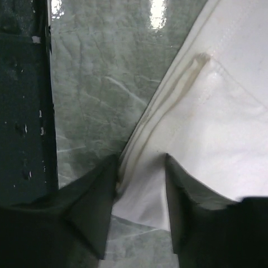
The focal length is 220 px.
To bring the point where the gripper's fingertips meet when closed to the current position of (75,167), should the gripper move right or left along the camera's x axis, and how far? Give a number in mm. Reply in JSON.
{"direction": "left", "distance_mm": 43}

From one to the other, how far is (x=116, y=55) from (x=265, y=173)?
0.497ft

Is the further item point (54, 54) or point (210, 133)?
point (210, 133)

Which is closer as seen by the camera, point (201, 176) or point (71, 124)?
point (71, 124)

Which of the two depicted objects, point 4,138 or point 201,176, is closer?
point 4,138

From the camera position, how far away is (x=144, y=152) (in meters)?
0.15

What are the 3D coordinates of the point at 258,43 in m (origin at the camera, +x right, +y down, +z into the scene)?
(0.079, -0.057, 0.133)

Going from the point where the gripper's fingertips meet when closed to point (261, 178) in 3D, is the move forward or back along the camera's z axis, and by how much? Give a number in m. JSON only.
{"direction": "forward", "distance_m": 0.028}

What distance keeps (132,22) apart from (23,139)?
93 mm

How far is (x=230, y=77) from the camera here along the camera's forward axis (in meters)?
0.14

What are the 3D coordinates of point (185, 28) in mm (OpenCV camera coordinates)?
(30, -61, 125)

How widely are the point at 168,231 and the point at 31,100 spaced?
0.14 m

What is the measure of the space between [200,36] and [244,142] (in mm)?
85

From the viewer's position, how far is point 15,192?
0.15m

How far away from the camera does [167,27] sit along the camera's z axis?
123 mm

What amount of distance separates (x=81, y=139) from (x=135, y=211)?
0.224 feet

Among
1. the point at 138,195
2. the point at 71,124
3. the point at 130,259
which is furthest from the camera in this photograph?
the point at 130,259

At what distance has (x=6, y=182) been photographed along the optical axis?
145 millimetres

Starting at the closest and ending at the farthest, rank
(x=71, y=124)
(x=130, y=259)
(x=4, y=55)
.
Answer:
(x=4, y=55) < (x=71, y=124) < (x=130, y=259)

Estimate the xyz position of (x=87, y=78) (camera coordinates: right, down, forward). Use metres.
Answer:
(-0.026, -0.032, 0.128)

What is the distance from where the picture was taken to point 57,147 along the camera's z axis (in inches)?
5.59

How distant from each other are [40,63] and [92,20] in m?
0.04

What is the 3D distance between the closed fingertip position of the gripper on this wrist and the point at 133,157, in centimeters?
0.5

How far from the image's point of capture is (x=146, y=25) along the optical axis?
0.12 m

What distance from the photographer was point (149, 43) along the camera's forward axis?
0.13 meters

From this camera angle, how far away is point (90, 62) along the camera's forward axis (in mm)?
125

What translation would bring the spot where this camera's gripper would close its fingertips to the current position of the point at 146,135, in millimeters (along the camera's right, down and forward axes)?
(4, -17, -4)
